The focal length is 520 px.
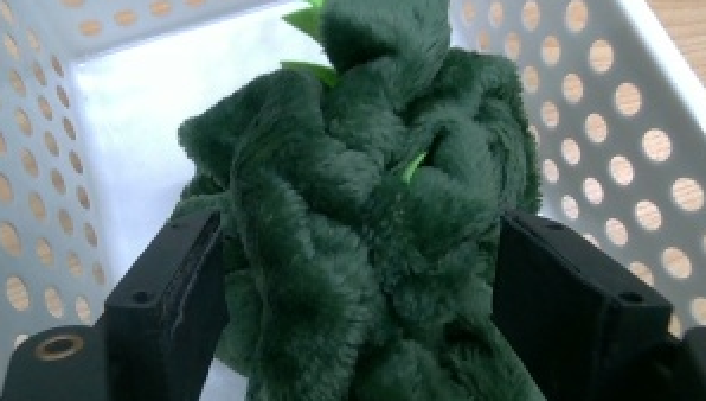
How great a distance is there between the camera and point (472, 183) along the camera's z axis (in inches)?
3.90

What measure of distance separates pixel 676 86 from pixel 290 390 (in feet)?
0.369

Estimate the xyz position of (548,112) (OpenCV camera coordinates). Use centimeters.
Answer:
(6.3, -2.8, 17.5)

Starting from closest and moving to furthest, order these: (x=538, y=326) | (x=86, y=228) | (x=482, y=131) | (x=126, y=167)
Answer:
(x=538, y=326) < (x=482, y=131) < (x=86, y=228) < (x=126, y=167)

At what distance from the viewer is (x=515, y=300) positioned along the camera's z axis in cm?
9.3

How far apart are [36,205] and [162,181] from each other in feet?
0.185

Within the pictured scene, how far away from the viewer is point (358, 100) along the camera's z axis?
11.2 cm

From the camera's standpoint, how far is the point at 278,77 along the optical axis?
124 millimetres

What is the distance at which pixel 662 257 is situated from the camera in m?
0.146

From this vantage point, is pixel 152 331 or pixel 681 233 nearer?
pixel 152 331

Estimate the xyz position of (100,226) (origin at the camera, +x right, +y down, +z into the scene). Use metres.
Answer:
(-0.089, 0.009, 0.174)

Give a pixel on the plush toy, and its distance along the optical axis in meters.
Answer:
(373,172), 0.100 meters

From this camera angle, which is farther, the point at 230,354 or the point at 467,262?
the point at 230,354

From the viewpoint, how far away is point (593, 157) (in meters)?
0.160

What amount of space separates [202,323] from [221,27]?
0.528 feet

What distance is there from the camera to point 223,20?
8.34 inches

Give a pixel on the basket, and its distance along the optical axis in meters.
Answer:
(20, 172), 0.132 meters

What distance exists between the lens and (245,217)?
10.1 centimetres
